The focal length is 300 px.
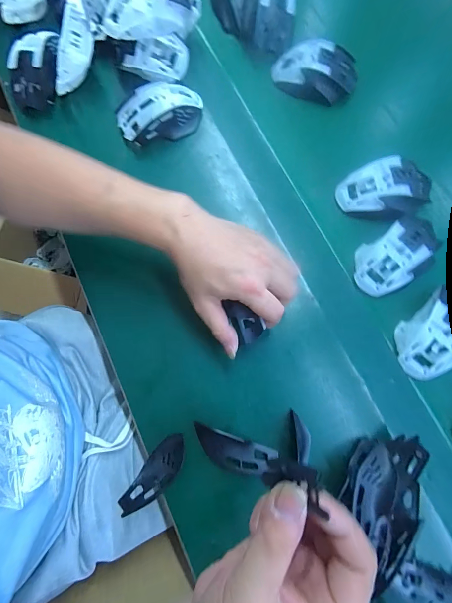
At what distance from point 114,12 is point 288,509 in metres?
0.55

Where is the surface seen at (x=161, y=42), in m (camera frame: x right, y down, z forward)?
(-0.083, -0.331, 0.391)

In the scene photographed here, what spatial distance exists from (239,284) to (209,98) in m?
0.32

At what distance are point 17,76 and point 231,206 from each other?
1.117 ft

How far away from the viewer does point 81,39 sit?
0.40 metres

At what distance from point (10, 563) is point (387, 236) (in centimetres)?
50.3

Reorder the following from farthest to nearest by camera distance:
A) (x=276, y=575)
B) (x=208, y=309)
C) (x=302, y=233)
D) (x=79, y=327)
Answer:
1. (x=79, y=327)
2. (x=302, y=233)
3. (x=208, y=309)
4. (x=276, y=575)

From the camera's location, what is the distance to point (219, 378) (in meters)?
0.34

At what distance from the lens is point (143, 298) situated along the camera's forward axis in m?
0.37

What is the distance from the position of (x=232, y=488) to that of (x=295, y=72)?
21.09 inches

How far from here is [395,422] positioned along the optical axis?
316 millimetres

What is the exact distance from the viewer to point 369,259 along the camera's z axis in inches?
13.92

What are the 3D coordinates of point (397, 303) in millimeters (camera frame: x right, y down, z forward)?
(209, 4, 364)

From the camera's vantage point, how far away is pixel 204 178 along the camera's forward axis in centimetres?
39.7

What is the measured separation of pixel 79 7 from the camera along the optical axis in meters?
0.39

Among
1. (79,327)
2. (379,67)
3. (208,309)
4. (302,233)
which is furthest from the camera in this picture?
(379,67)

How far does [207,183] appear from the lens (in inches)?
15.59

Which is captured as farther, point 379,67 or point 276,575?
point 379,67

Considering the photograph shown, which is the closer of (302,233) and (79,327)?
(302,233)

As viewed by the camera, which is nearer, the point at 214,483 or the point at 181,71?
the point at 214,483

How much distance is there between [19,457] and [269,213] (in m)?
0.39

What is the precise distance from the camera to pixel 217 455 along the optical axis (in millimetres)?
312

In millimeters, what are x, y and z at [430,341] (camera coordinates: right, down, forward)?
(225, 45, 327)
